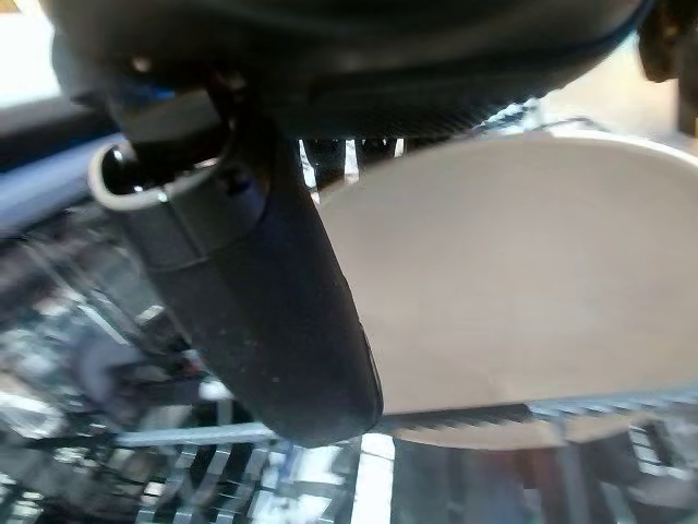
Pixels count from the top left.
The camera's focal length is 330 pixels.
the surface at (55,63) depth value (centimeters)	5
less depth (the surface at (308,379) vs the surface at (231,131))	surface at (231,131)
depth at the surface at (406,167) (centimeters)	12
the surface at (360,180) depth (centimeters)	12
sensor-to-surface at (472,411) distance (centimeters)	16
the surface at (317,421) distance to camera (centimeters)	9
